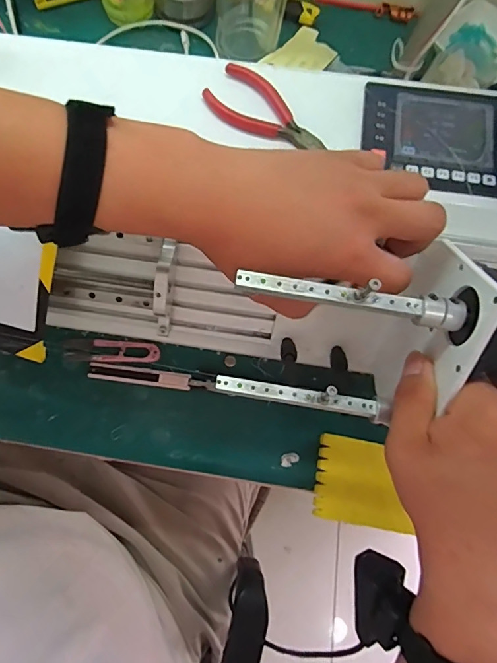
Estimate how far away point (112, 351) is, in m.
0.442
